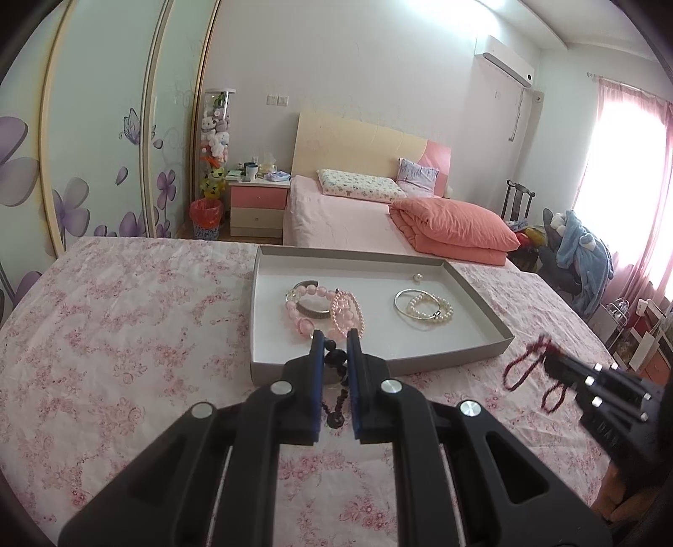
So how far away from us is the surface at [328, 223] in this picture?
53.3 in
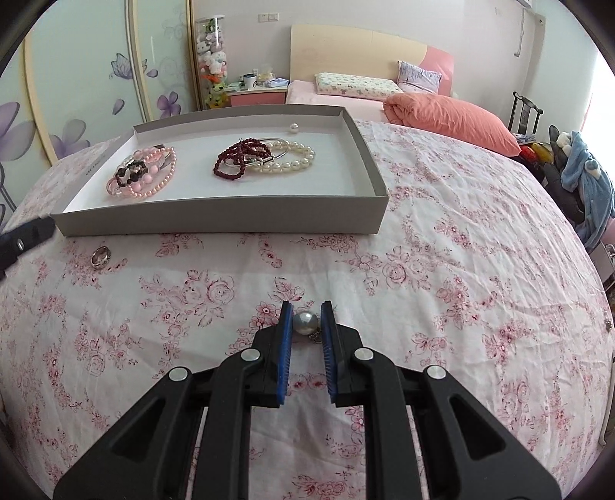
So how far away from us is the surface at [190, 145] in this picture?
10.2 in
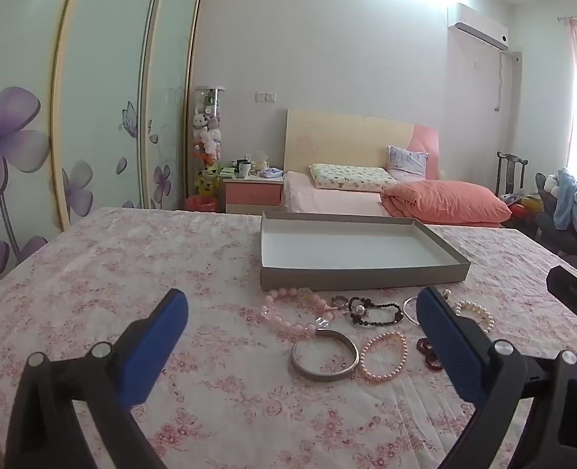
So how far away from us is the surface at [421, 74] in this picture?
82.4 in
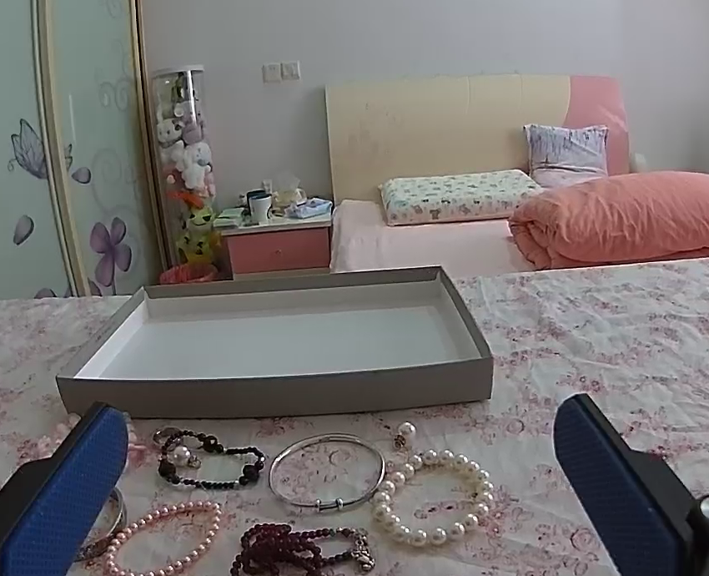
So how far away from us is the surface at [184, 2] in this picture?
83.0 in
